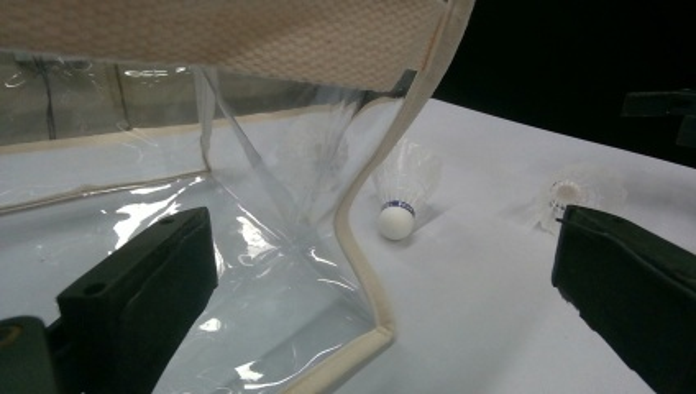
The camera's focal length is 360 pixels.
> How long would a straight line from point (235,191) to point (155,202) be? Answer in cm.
The segment joining point (235,191) and point (155,202) has a length of 6.2 centimeters.
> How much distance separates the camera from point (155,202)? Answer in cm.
From the viewpoint of this photo, point (155,202) is 28.1 centimeters away.
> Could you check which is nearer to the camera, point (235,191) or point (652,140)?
Of the two, point (235,191) and point (652,140), the one nearest the camera is point (235,191).
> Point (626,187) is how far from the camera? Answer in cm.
The distance between the lens and point (626,187) is 39.9 centimeters.
